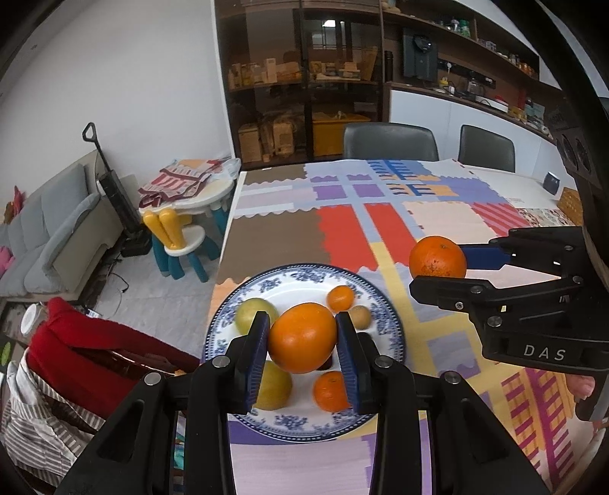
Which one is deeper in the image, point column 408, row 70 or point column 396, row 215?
point column 408, row 70
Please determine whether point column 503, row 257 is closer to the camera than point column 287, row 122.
Yes.
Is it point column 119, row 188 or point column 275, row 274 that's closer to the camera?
point column 275, row 274
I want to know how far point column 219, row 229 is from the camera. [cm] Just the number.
122.6
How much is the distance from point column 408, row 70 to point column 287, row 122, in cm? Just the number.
90.4
